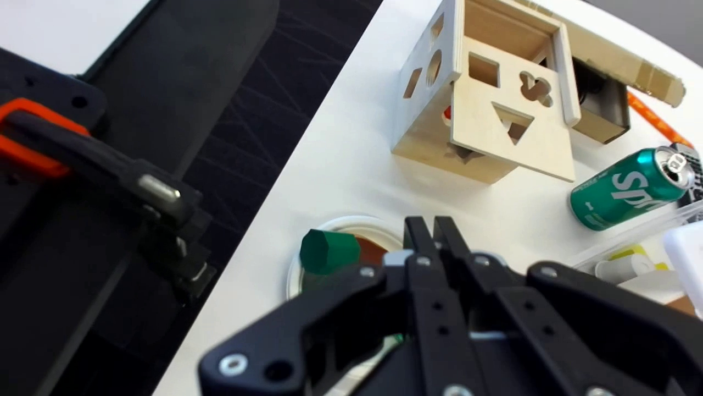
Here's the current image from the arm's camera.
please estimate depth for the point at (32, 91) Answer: That's 21.1 cm.
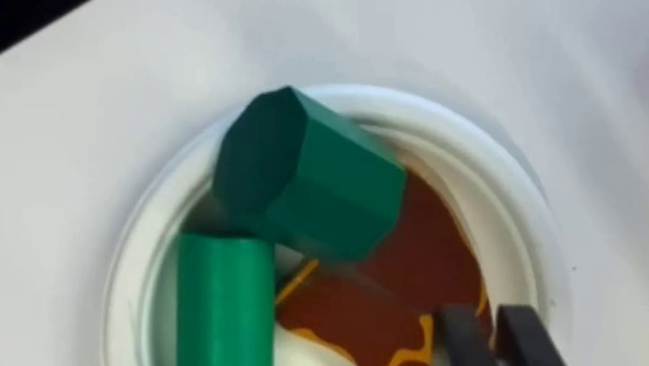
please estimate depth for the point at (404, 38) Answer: That's 29.2 cm.
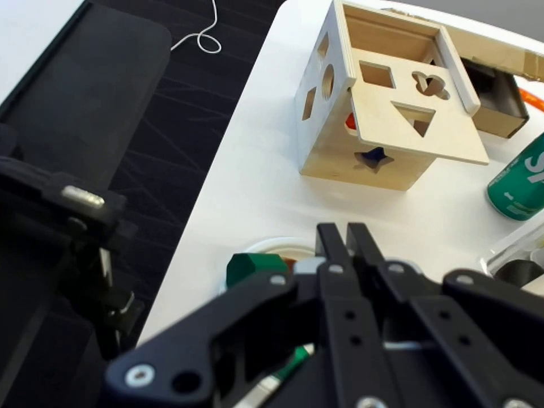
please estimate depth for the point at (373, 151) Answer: That's 46.6 cm.
